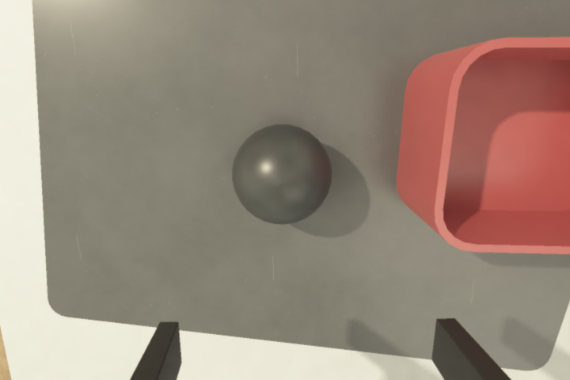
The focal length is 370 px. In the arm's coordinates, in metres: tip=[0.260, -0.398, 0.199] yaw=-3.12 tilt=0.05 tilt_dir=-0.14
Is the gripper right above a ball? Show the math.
Ball: at (282, 174)
Spot straight below the gripper: (295, 229)
Offset right in the picture ≈ -0.011 m
Offset up in the picture ≈ 0.058 m
Picture right, in the arm's axes = (cos(yaw), sin(yaw)) = (cos(-3.12), sin(-3.12)) = (-1.000, -0.022)
Picture up, in the arm's axes = (-sin(yaw), cos(yaw)) = (0.022, -1.000)
Move = offset right · picture right + offset up · picture up = -0.011 · (-1.000, -0.022) + 0.058 · (0.022, -1.000) = (0.012, -0.058) m
Goal = tip + move = (0.260, -0.398) + (0.012, -0.058) = (0.272, -0.456) m
Distance to move = √(0.012² + (-0.058)²) = 0.059 m
Lined up (within 0.02 m)? 0.059 ≥ 0.02, so no
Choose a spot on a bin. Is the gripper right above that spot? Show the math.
Bin: at (505, 146)
Spot straight below the gripper: (295, 229)
Offset right in the picture ≈ 0.150 m
Offset up in the picture ≈ 0.066 m
Picture right, in the arm's axes = (cos(yaw), sin(yaw)) = (cos(-3.12), sin(-3.12)) = (-1.000, -0.022)
Picture up, in the arm's axes = (-sin(yaw), cos(yaw)) = (0.022, -1.000)
Move = offset right · picture right + offset up · picture up = 0.150 · (-1.000, -0.022) + 0.066 · (0.022, -1.000) = (-0.149, -0.069) m
Goal = tip + move = (0.260, -0.398) + (-0.149, -0.069) = (0.111, -0.467) m
Distance to move = √((-0.149)² + (-0.069)²) = 0.164 m
Lined up (within 0.02 m)? 0.164 ≥ 0.02, so no
